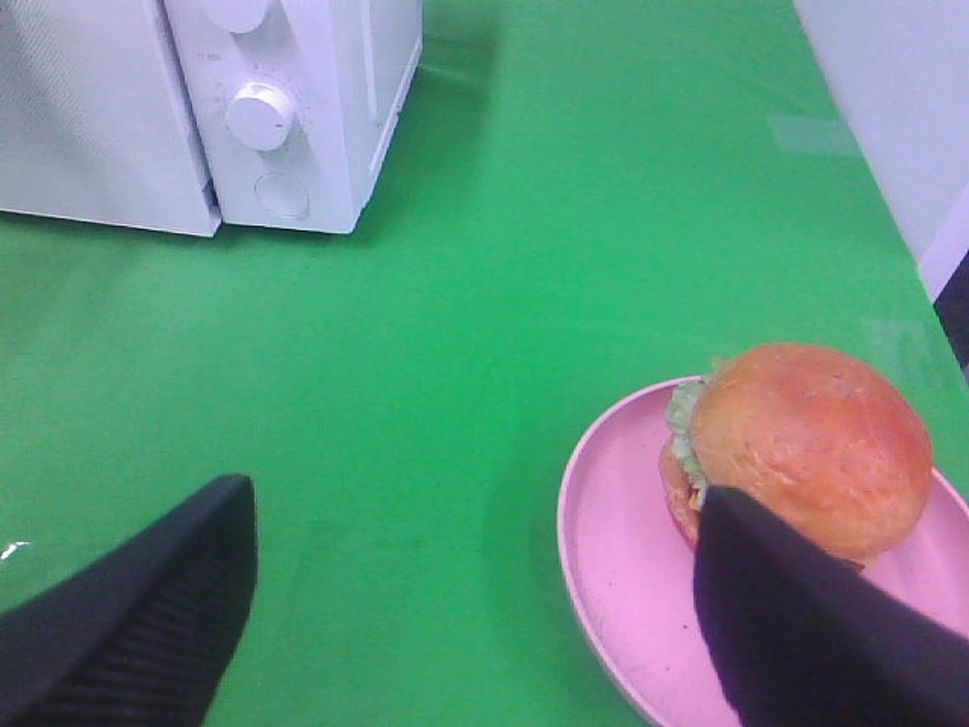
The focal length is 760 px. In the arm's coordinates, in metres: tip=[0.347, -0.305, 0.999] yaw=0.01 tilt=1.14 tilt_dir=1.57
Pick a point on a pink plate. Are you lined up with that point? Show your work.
Pink plate: at (621, 559)
Spot straight below the gripper: below the picture
Gap right in the picture: about 0.079 m
Gap up in the picture: about 0.118 m
Picture right, in the arm's axes = (cos(yaw), sin(yaw)) = (cos(0.01), sin(0.01)) = (1.000, 0.010)
Picture up, in the arm's axes = (-sin(yaw), cos(yaw)) = (-0.010, 1.000)
Move = gap right * picture right + gap up * picture up = 0.079 * (1.000, 0.010) + 0.118 * (-0.010, 1.000) = (0.078, 0.119) m
Target = tip + move = (0.347, -0.305) + (0.078, 0.119) = (0.425, -0.186) m
Length of the move = sqrt(0.078^2 + 0.119^2) = 0.142 m
Lined up (within 0.02 m)? 0.142 >= 0.02, so no
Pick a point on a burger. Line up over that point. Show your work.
Burger: at (810, 439)
Spot straight below the gripper: below the picture
Gap right in the picture: about 0.138 m
Gap up in the picture: about 0.119 m
Picture right, in the arm's axes = (cos(yaw), sin(yaw)) = (cos(0.01), sin(0.01)) = (1.000, 0.010)
Picture up, in the arm's axes = (-sin(yaw), cos(yaw)) = (-0.010, 1.000)
Move = gap right * picture right + gap up * picture up = 0.138 * (1.000, 0.010) + 0.119 * (-0.010, 1.000) = (0.137, 0.120) m
Target = tip + move = (0.347, -0.305) + (0.137, 0.120) = (0.484, -0.185) m
Length of the move = sqrt(0.137^2 + 0.120^2) = 0.182 m
Lined up to begin with (within 0.02 m)? 0.182 >= 0.02, so no
